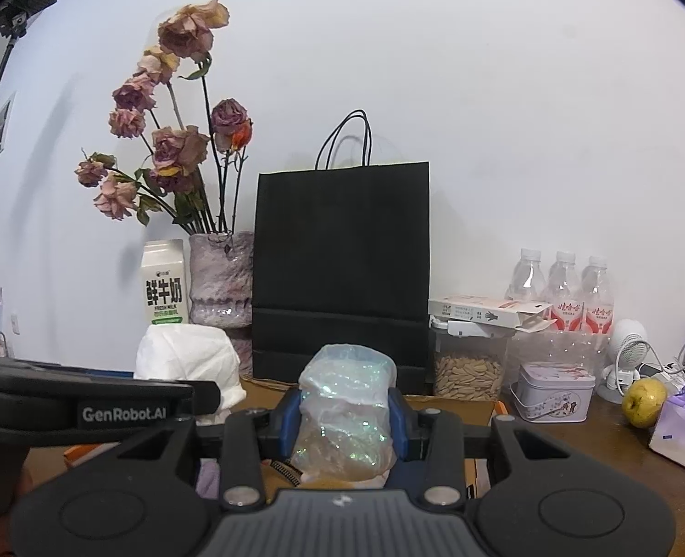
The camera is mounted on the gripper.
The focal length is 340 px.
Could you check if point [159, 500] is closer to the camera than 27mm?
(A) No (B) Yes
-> A
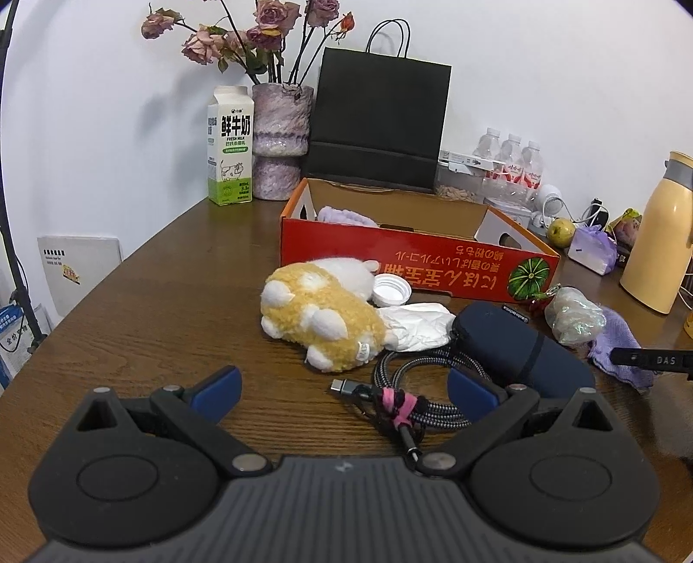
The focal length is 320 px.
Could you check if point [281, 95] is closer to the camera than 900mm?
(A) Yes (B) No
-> A
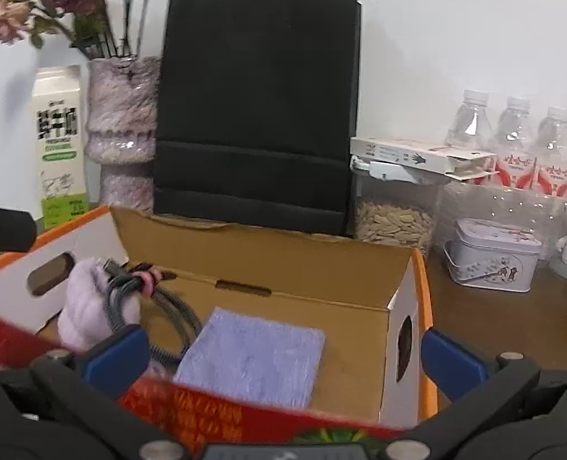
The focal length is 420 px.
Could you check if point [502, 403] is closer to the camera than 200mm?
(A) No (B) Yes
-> B
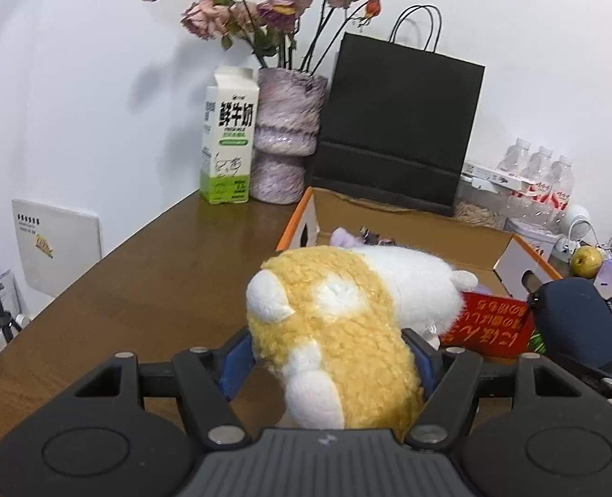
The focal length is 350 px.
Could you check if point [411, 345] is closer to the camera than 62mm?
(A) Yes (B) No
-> B
